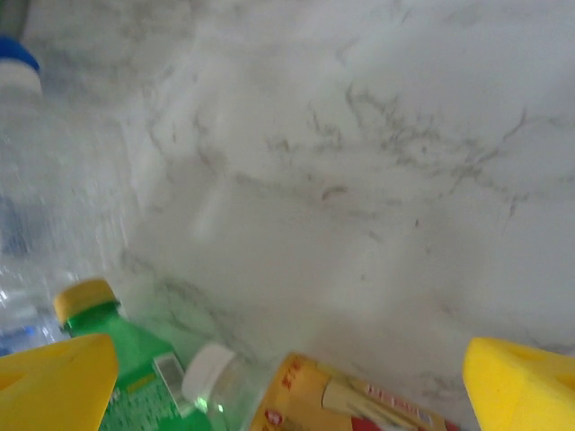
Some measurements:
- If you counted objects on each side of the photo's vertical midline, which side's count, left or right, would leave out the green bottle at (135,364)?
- Right.
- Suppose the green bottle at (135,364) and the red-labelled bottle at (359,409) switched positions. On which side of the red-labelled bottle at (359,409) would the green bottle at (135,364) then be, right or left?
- Right.
